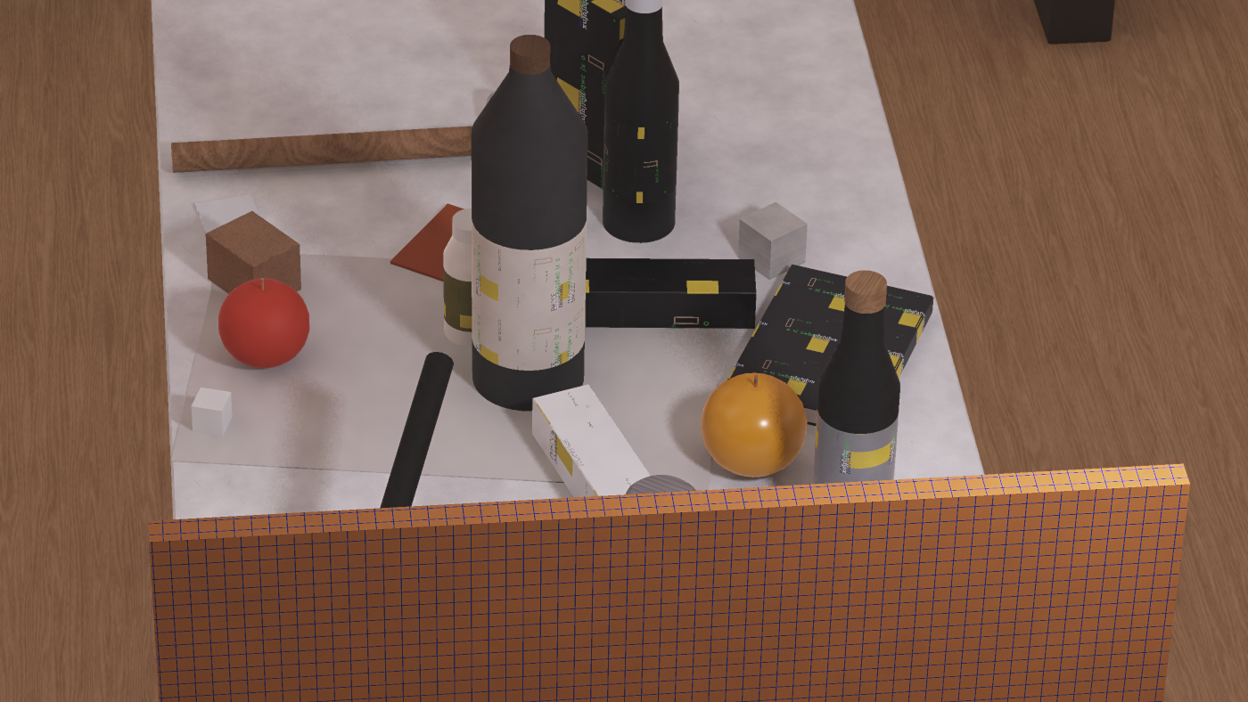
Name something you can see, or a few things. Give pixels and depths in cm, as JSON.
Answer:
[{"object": "hammer", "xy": [322, 149], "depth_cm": 364.2}, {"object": "box", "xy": [670, 293], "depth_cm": 346.4}]

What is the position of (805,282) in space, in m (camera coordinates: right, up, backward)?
(0.146, 0.055, -3.511)

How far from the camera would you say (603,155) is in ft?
11.863

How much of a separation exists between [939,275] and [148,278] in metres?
0.863

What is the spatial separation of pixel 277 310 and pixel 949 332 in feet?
4.740

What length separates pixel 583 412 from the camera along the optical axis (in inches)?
131.44

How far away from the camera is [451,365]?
3.252 meters

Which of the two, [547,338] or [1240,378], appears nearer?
[547,338]

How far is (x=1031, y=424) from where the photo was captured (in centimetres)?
457.6

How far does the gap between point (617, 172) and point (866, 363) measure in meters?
0.439

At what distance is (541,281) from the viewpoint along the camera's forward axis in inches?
130.81

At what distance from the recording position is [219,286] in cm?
351.6

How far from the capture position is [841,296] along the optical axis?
3.498 meters

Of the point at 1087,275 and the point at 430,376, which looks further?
the point at 1087,275

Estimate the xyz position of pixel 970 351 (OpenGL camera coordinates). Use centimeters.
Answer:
(37.1, 0.0, -467.4)

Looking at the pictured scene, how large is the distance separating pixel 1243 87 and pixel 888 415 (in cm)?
199.2

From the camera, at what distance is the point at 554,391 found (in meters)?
3.392
